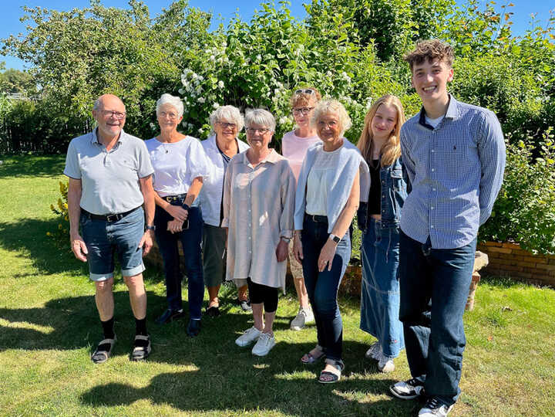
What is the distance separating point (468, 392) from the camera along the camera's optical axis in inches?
112

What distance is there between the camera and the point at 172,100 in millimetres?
3490

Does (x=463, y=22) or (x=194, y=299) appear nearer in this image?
(x=194, y=299)

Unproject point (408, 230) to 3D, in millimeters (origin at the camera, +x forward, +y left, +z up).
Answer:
(2467, -809, -136)

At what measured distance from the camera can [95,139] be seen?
10.0 ft

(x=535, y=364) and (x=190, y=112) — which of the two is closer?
(x=535, y=364)

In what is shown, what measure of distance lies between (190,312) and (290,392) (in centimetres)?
132

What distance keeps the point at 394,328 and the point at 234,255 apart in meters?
1.36

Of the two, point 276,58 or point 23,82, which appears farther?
point 23,82

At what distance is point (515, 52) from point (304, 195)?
27.7 ft

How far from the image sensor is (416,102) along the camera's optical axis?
5.82 m

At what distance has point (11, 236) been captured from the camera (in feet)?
21.6

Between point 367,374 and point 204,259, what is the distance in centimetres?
188

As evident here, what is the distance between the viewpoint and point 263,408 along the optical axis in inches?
106

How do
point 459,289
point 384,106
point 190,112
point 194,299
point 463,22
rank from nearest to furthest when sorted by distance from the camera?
point 459,289, point 384,106, point 194,299, point 190,112, point 463,22

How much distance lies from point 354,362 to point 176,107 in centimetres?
262

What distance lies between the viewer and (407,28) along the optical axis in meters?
9.98

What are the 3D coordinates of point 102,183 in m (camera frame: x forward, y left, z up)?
(3.00, 1.32, 0.19)

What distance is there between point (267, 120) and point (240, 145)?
0.84 m

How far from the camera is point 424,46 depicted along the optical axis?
2.19 meters

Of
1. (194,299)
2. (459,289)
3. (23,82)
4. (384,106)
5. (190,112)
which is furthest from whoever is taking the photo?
(23,82)

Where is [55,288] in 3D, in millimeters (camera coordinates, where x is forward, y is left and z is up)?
(4688, 2608, -939)

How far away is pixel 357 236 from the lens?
4.76m
